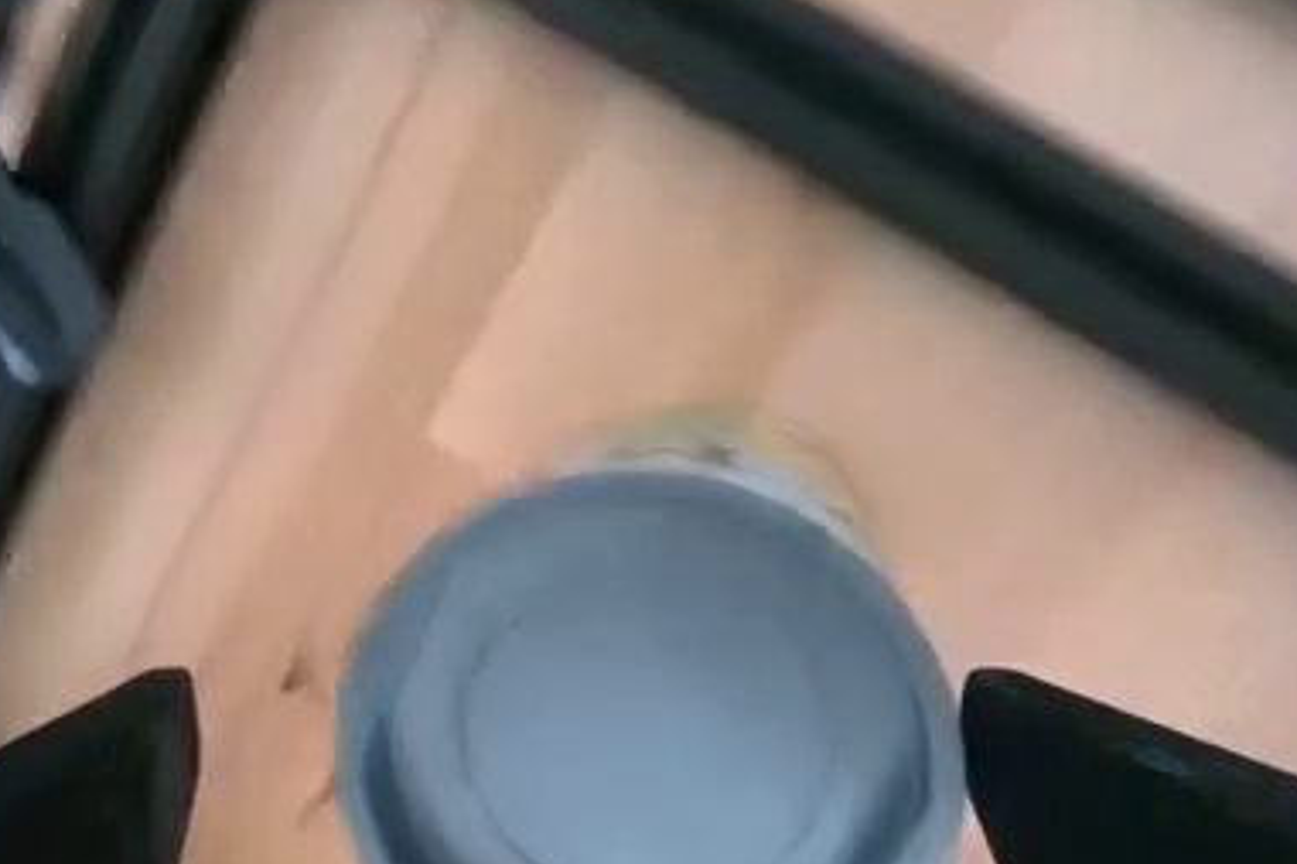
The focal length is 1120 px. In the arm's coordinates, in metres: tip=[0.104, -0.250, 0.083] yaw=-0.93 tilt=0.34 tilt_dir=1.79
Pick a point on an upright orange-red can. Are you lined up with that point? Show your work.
Upright orange-red can: at (636, 756)
Spot straight below the gripper: (628, 665)
Gap right in the image ≈ 0.001 m
Gap up in the image ≈ -0.010 m
Image right, in the arm's axes = (cos(yaw), sin(yaw)) = (cos(-0.93), sin(-0.93)) = (0.598, -0.802)
Image up, in the arm's axes = (-sin(yaw), cos(yaw)) = (0.802, 0.598)
Move = gap right × image right + gap up × image up = 0.001 × (0.598, -0.802) + (-0.010) × (0.802, 0.598) = (-0.007, -0.007) m
Goal = tip + move = (0.104, -0.250) + (-0.007, -0.007) = (0.097, -0.257) m
Length of the move = √((-0.007)² + (-0.007)²) = 0.010 m
Lined up (within 0.02 m)? 0.010 < 0.02, so yes
